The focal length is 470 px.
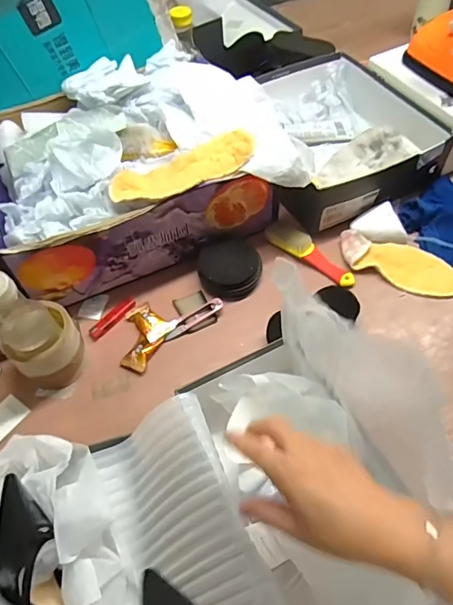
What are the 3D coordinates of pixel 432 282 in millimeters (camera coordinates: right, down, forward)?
(299, -30, 682)

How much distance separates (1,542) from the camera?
455 mm

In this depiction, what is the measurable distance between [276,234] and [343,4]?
2.614 ft

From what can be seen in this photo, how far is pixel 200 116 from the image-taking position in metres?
0.662

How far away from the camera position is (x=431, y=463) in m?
0.359

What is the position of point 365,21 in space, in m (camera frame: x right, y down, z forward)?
(0.330, -0.666, 1.116)

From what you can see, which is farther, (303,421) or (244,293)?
(244,293)

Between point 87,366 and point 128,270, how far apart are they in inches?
5.95

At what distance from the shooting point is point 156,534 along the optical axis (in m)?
0.471

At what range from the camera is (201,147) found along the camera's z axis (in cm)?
64.3

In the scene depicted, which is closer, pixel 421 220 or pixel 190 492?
pixel 190 492

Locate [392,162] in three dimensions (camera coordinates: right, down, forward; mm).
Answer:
(271, -230, 769)

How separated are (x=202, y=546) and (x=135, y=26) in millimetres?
735

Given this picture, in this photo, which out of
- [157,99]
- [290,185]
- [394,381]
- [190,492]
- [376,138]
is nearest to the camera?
[394,381]

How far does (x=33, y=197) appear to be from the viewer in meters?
0.661

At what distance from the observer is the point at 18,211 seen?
0.637 m

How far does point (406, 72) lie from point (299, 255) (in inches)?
14.85

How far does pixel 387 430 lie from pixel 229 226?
383mm

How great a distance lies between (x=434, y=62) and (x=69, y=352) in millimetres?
707

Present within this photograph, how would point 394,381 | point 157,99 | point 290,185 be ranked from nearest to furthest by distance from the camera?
1. point 394,381
2. point 290,185
3. point 157,99

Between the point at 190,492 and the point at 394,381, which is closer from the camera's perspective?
the point at 394,381

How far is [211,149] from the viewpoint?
2.105 ft

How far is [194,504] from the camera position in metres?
0.462
